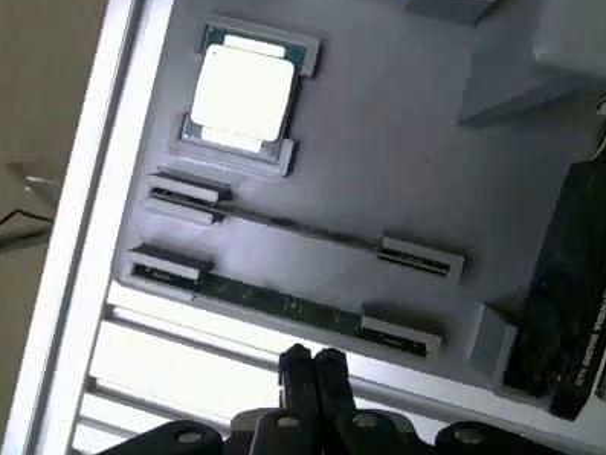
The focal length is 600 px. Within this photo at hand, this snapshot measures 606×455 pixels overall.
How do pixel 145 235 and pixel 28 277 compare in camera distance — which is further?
pixel 28 277

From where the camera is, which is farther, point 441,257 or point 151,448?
point 441,257

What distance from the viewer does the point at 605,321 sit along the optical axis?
0.207 metres

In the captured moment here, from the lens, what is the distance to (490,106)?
0.217m

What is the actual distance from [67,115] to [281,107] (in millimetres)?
1007

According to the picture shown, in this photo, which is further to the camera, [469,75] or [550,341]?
[469,75]

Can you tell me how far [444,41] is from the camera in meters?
0.273

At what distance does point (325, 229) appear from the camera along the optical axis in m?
0.282

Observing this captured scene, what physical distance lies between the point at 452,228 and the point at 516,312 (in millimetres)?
47

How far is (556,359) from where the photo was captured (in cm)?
22.0

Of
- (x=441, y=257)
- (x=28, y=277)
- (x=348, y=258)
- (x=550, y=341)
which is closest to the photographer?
(x=550, y=341)

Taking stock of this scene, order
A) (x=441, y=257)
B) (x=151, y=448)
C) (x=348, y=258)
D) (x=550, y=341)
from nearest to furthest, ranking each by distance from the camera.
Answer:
(x=151, y=448)
(x=550, y=341)
(x=441, y=257)
(x=348, y=258)

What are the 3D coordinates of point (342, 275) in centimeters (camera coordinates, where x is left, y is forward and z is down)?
(-1.8, 28.3, 2.2)

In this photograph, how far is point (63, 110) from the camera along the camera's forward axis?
114.9 cm

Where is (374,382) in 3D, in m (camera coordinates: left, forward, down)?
(-0.035, 0.301, 0.076)

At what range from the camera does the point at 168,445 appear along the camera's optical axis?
99 millimetres

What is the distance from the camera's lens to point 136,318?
0.305 meters

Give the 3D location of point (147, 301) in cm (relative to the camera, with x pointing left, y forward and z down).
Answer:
(7.9, 30.0, 3.7)

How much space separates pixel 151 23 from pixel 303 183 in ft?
0.358

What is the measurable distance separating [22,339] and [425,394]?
111.0 centimetres

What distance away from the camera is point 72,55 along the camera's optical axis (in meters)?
1.143

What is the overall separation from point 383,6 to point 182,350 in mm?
192

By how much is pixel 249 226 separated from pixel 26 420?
157mm
